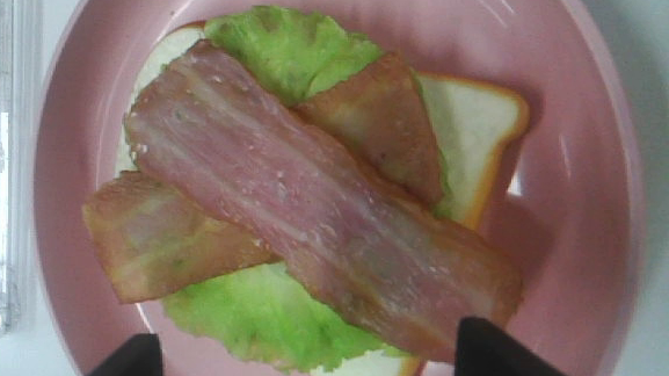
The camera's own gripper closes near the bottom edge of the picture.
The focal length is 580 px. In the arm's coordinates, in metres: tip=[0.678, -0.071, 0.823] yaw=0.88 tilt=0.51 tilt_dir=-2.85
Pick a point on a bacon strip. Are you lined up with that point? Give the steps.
Bacon strip: at (402, 272)
Going straight down, the gripper lands at: (364, 315)
Gap right in the picture: about 0.011 m
Gap up in the picture: about 0.014 m
Picture right, in the arm's axes = (cos(yaw), sin(yaw)) = (cos(0.88), sin(0.88)) = (0.637, 0.771)
Picture up, in the arm's axes = (-sin(yaw), cos(yaw)) = (-0.771, 0.637)
Move = gap right * picture right + gap up * picture up = 0.011 * (0.637, 0.771) + 0.014 * (-0.771, 0.637) = (-0.004, 0.017) m
New position = tip + move = (0.678, -0.071) + (-0.004, 0.017) = (0.674, -0.054) m
Length of the move = sqrt((-0.004)^2 + 0.017^2) = 0.017 m
Lined up (within 0.02 m)? 0.017 < 0.02, so yes
